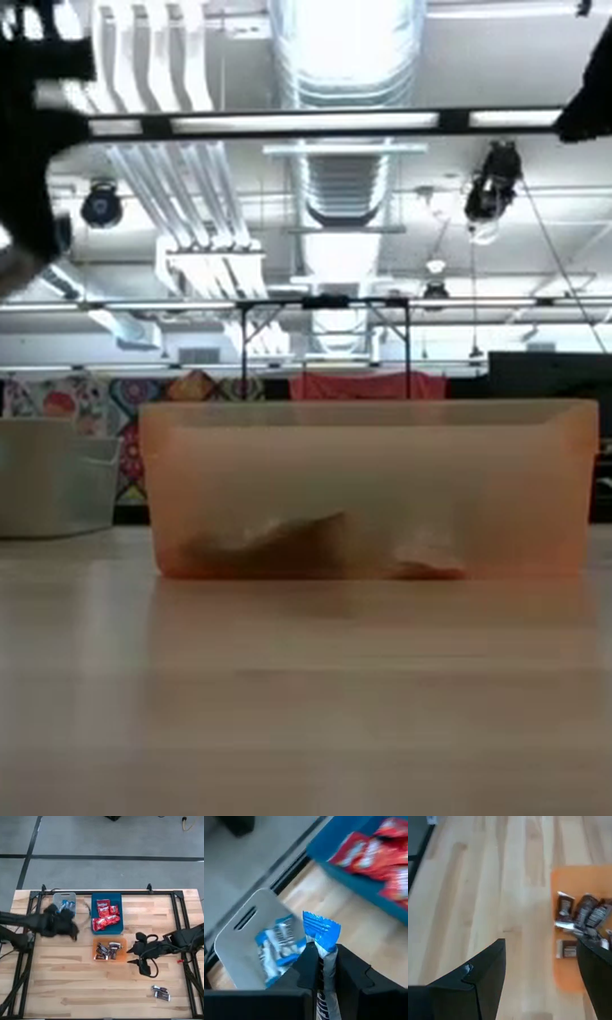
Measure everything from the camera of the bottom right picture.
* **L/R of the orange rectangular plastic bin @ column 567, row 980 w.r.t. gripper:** right
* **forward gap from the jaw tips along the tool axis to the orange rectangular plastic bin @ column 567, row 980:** 4.9 inches
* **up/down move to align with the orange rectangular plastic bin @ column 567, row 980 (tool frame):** down by 4.9 inches
